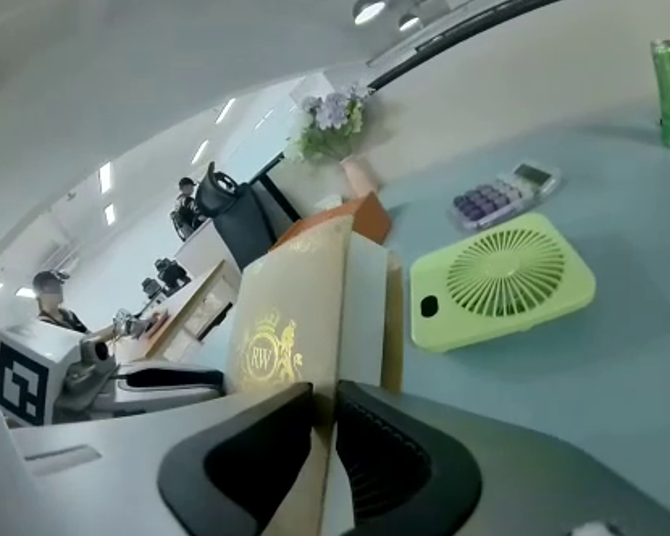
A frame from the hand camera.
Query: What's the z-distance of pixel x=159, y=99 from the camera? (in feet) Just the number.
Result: 6
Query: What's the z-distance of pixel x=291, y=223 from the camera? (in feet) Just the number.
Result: 3
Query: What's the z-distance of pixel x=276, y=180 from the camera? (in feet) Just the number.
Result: 3
